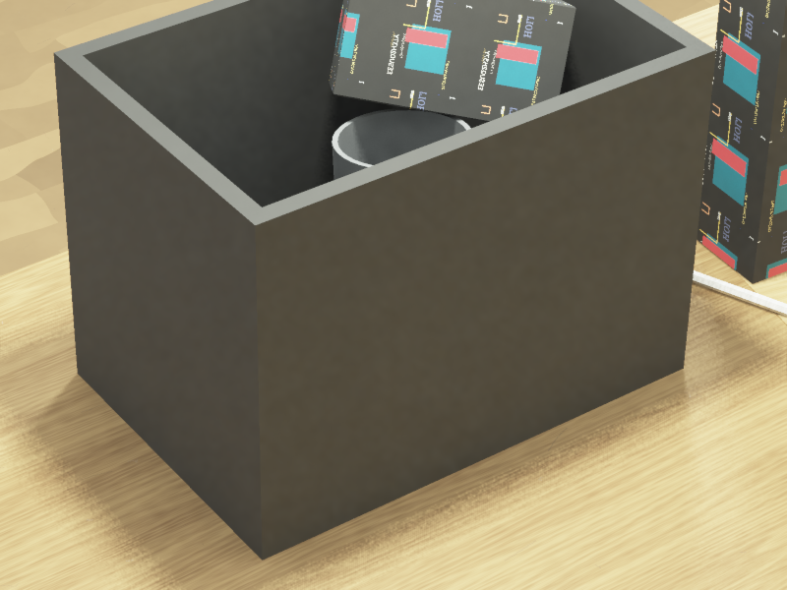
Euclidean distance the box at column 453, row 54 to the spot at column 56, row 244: 1.44 metres.
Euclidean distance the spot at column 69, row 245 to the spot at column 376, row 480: 0.22 metres.
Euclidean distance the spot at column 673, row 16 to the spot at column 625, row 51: 1.80 metres.
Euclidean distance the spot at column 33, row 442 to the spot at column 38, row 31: 1.77 metres.
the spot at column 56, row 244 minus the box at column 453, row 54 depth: 1.38 metres.
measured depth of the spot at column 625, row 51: 1.45 metres.
